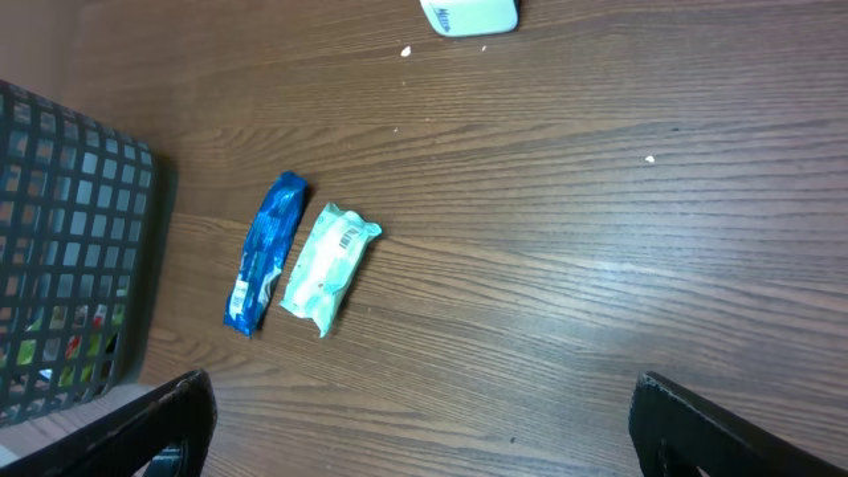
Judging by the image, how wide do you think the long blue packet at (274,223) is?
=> 47 mm
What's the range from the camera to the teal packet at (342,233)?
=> 439 mm
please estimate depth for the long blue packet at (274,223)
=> 485 mm
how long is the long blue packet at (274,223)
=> 190 mm
